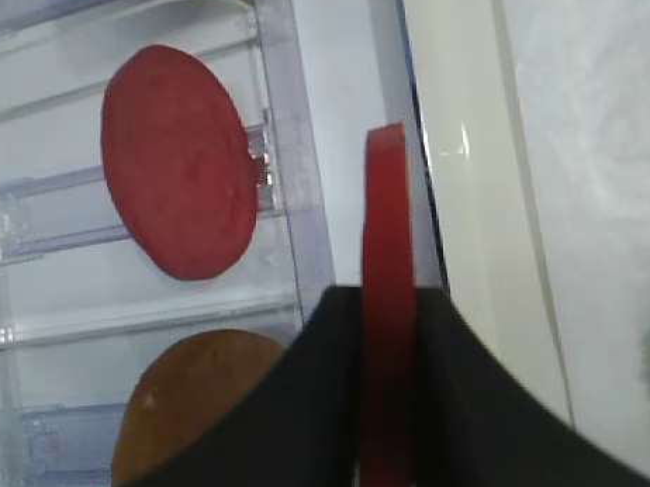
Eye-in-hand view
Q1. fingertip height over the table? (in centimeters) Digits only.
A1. 13.8

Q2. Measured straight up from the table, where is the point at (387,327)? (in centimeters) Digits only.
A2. 15.6

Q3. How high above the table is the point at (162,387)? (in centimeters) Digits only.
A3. 8.3

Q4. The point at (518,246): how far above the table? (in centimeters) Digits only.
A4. 0.0

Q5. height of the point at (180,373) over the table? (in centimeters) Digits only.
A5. 7.6

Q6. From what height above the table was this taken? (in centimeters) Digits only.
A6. 25.3

